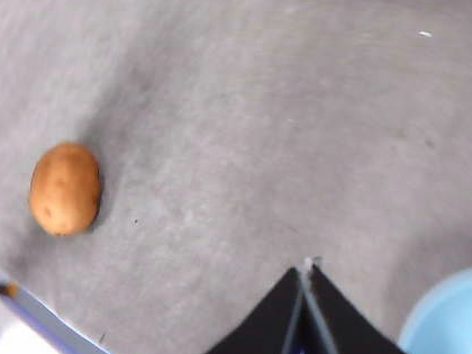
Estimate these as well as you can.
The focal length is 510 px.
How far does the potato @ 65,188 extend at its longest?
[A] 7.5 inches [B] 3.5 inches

B

